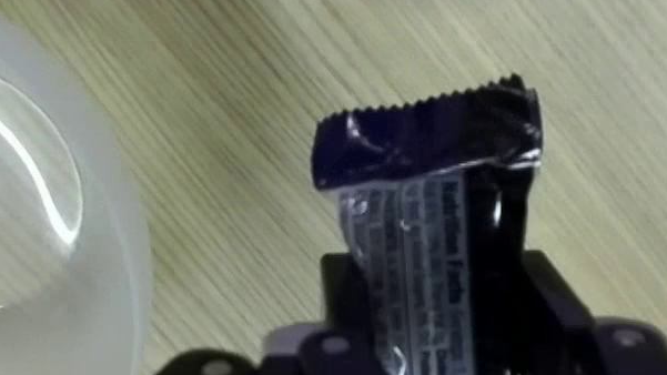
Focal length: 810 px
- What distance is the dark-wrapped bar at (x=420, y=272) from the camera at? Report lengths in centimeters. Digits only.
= 16
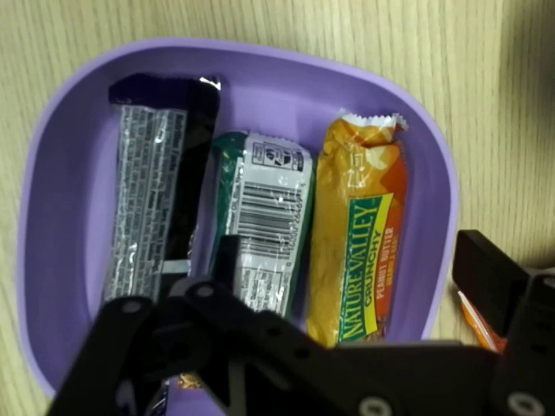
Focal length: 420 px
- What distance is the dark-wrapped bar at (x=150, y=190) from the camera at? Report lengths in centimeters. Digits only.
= 17
